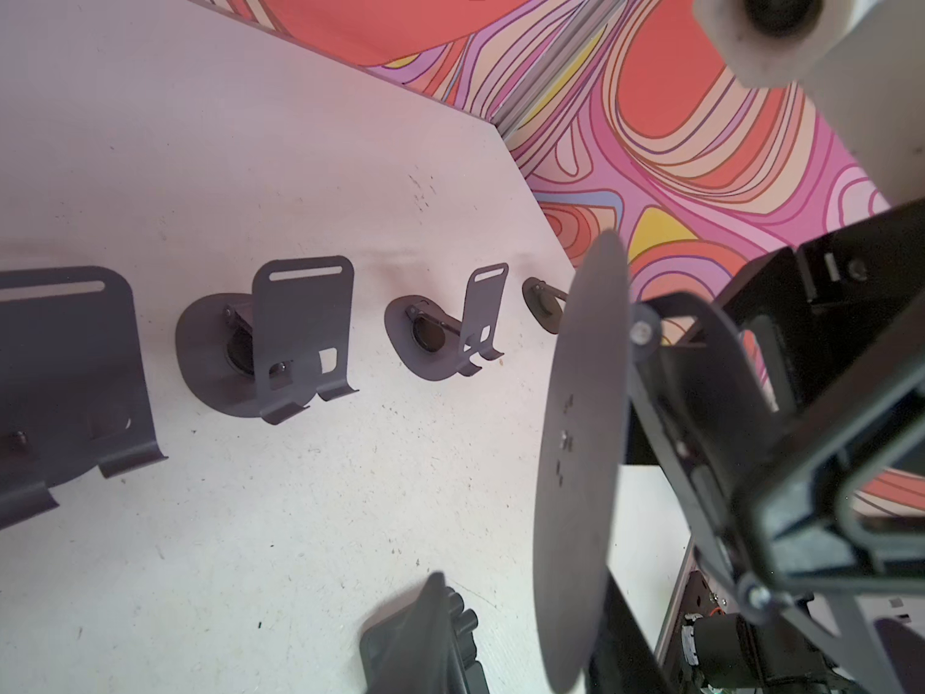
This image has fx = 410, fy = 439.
1. If we only count the gripper's forward direction, how far is the black stand @ (30,408) from the fingertips in cm? Answer in JSON.
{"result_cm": 6.7}
2. how much do we translate the arm in the plane perpendicular to the gripper's axis to target the black stand @ (30,408)
I need it in cm. Answer in JSON. Use signs: + is right and down.
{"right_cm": -17.5, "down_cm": -0.5}
